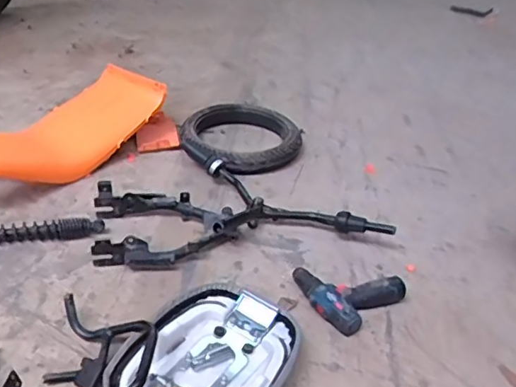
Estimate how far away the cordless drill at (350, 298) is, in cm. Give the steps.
Edge pixels: (293, 279), (406, 289)
Physical span ≈ 24.3 cm
Span in the image = sqrt((406 - 293)^2 + (289 - 279)^2) = 113 px
Focal length ≈ 550 px
Distance from the camera = focal length * physical span / span in the image = 550 * 24.3 / 113 = 118.3 cm
